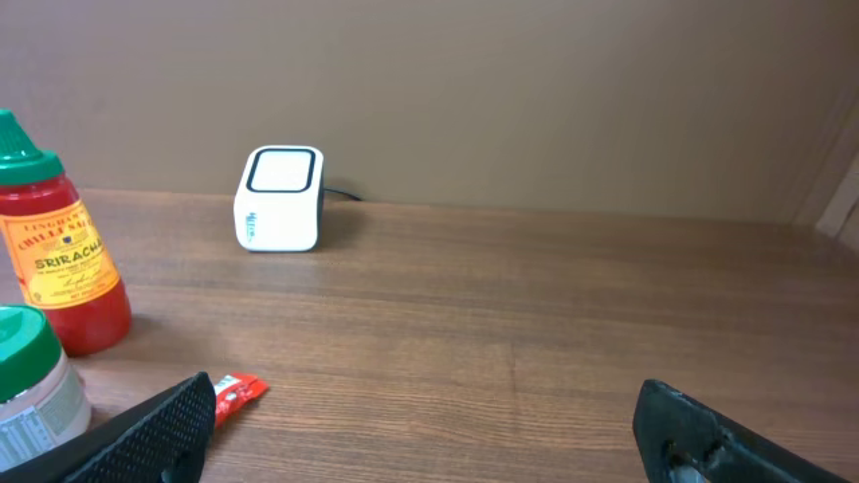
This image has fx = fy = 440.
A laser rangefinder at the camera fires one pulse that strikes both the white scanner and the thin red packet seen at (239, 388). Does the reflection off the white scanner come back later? Yes.
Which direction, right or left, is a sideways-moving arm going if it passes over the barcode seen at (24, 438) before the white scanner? Right.
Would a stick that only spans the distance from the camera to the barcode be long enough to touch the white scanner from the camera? No.
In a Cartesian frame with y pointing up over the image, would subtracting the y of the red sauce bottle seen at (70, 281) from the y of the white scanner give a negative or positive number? Positive.
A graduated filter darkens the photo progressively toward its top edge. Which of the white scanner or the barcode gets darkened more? The white scanner.
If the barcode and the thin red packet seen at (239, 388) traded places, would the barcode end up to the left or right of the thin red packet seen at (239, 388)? Right.
